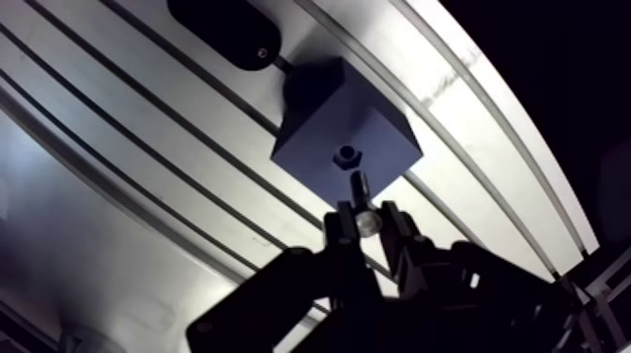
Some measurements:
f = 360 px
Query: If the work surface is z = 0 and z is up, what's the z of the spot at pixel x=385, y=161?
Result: Approx. 7.0 cm
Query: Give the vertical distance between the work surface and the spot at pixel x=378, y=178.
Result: Approx. 7.0 cm
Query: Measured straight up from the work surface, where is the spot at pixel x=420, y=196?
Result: Approx. 0.0 cm
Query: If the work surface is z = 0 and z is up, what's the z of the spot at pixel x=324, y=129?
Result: Approx. 7.1 cm
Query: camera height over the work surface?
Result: Approx. 28.5 cm
